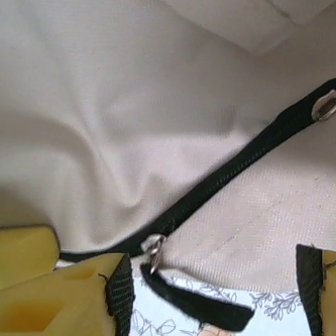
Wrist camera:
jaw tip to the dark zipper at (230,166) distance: 0.05m
